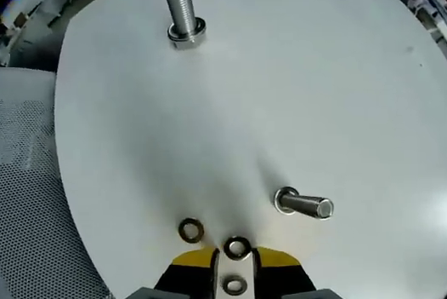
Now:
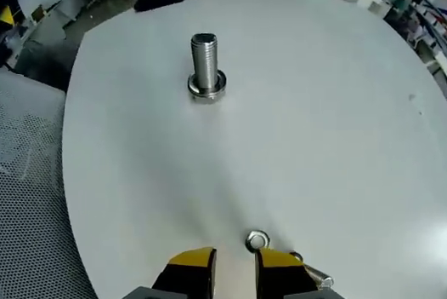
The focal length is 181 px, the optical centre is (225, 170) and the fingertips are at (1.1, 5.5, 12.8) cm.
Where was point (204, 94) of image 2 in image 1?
[184, 39]
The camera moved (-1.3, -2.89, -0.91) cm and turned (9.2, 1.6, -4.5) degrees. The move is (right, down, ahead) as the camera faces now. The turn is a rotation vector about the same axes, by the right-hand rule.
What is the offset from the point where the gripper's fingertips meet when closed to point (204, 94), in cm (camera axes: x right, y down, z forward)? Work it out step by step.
Same point in image 1: (184, 39)
Lens distortion: too large to triangulate
Estimated depth ≈ 15.0 cm
Right of the camera ≈ -1.9 cm
Down from the camera ≈ -6.7 cm
Offset = (right, down, depth) - fingertips = (-1.9, -6.7, 15.0) - (1.1, 5.5, 12.8) = (-3.0, -12.2, 2.2) cm
Between the fingers? no
